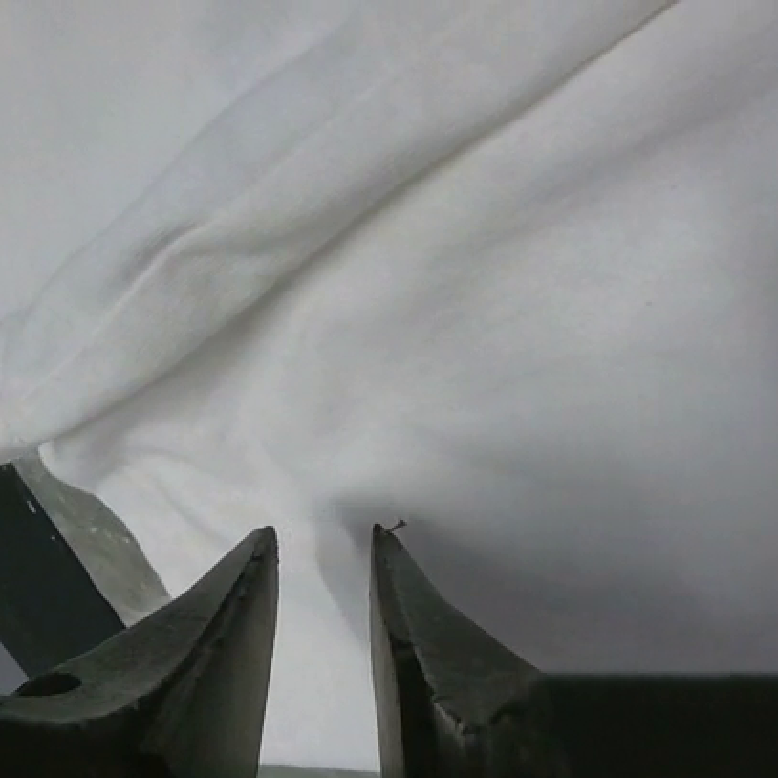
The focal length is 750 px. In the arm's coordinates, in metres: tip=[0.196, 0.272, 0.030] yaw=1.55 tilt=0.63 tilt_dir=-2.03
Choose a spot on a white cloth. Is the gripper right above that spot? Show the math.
White cloth: pixel (564, 285)
Where the gripper would land: (355, 514)
Gap right in the picture ≈ 0.035 m
Gap up in the picture ≈ 0.058 m
Picture right, in the arm's axes = (cos(yaw), sin(yaw)) = (cos(1.55), sin(1.55)) = (0.021, 1.000)
Picture up, in the arm's axes = (-sin(yaw), cos(yaw)) = (-1.000, 0.021)
Move = gap right × picture right + gap up × picture up = 0.035 × (0.021, 1.000) + 0.058 × (-1.000, 0.021) = (-0.057, 0.036) m
Goal = tip + move = (0.196, 0.272) + (-0.057, 0.036) = (0.139, 0.308) m
Length of the move = √((-0.057)² + 0.036²) = 0.067 m
Lined up (within 0.02 m)? 0.067 ≥ 0.02, so no
